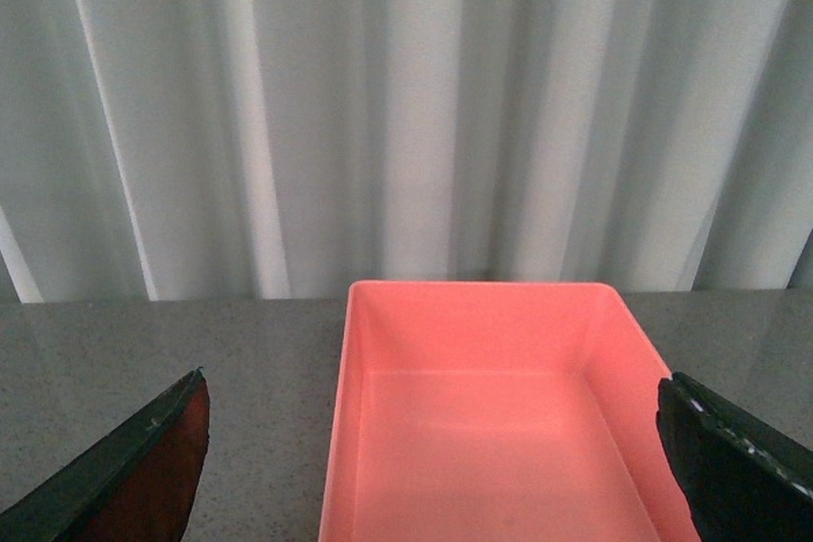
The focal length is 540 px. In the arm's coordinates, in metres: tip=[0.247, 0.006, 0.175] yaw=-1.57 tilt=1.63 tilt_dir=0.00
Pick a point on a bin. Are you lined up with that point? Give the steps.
Bin: at (487, 450)
Spot straight below the gripper: below the image
Offset right in the image ~ 0.077 m
Offset up in the image ~ 0.258 m
Image right, in the arm's axes = (cos(yaw), sin(yaw)) = (cos(-1.57), sin(-1.57)) = (0.001, -1.000)
Image up, in the arm's axes = (-sin(yaw), cos(yaw)) = (1.000, 0.001)
Move = offset right * image right + offset up * image up = 0.077 * (0.001, -1.000) + 0.258 * (1.000, 0.001) = (0.258, -0.077) m
New position = tip + move = (0.247, 0.006) + (0.258, -0.077) = (0.505, -0.071) m
Distance to move = sqrt(0.258**2 + (-0.077)**2) = 0.269 m
Lined up (within 0.02 m)? 0.269 >= 0.02, so no
